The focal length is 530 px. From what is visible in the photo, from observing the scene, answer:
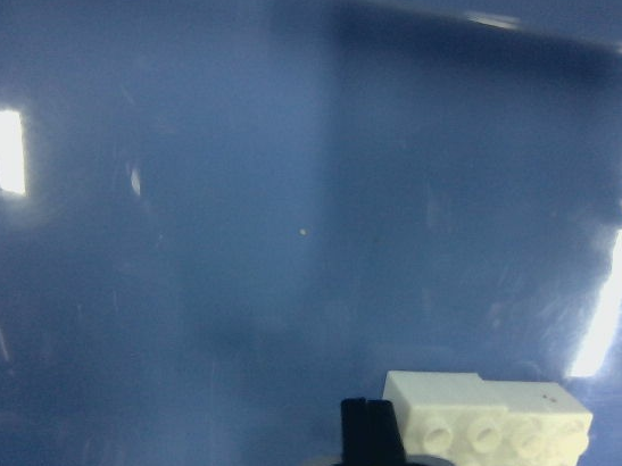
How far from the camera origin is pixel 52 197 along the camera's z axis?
12.9 centimetres

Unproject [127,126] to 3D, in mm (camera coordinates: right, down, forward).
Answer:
(-44, -26, 129)

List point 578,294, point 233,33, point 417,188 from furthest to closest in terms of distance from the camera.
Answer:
point 578,294 > point 417,188 > point 233,33

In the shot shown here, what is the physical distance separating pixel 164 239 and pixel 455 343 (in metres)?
0.09

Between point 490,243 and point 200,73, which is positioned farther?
point 490,243

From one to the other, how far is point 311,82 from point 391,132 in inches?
1.01

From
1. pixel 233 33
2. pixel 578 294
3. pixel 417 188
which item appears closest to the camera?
pixel 233 33

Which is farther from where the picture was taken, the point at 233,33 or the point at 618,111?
the point at 618,111

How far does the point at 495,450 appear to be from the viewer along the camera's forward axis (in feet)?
0.50

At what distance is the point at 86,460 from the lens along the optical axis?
15.0 cm

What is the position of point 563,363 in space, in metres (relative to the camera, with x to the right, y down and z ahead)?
(0.086, 0.045, 0.177)

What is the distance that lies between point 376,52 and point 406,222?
47 mm

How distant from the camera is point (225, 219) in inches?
5.50

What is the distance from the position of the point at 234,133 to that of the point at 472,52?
67 millimetres

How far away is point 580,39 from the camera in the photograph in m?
0.15

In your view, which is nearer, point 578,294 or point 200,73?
point 200,73

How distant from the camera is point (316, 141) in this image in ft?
0.46

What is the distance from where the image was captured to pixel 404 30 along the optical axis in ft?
0.45

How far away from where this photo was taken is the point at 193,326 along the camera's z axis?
146mm

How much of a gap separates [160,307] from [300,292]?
38mm

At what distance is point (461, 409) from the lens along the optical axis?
146 mm

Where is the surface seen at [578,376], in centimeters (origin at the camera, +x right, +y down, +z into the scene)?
(9.3, 5.0, 18.0)

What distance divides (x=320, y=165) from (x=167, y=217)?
0.04 meters
